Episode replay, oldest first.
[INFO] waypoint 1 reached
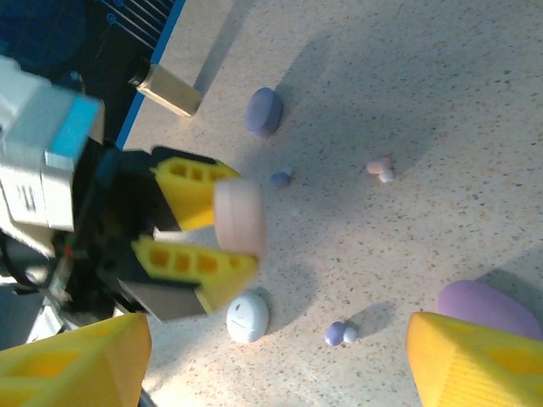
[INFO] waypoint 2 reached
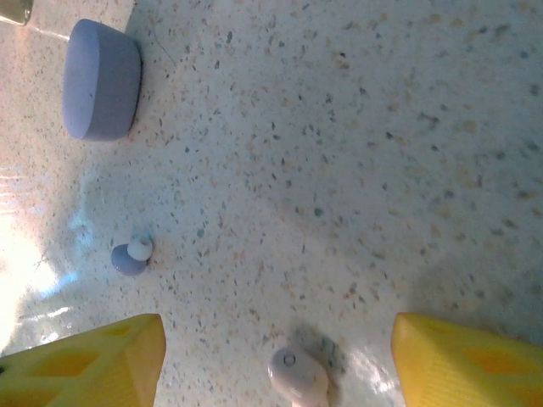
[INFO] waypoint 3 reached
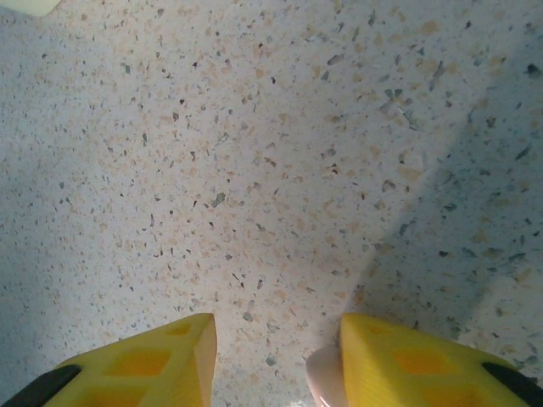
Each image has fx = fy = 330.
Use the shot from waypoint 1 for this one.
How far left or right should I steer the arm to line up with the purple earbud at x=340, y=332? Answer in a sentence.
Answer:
To be in line with the purple earbud at x=340, y=332, the fingertips should slide 5.5 centimetres right.
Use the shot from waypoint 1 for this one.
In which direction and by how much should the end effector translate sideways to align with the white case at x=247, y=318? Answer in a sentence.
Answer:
Relative to the jaws, the side-to-side position of the white case at x=247, y=318 is 2.7 centimetres left.
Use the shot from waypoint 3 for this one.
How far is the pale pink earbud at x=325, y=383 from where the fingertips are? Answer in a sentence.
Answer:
Measured at the fingertips, my distance to the pale pink earbud at x=325, y=383 is 2.6 centimetres.
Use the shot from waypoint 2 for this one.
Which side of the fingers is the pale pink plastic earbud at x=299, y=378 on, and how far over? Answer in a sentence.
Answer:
Laterally, the pale pink plastic earbud at x=299, y=378 lies away from the gripper tips by 0.7 centimetres right.
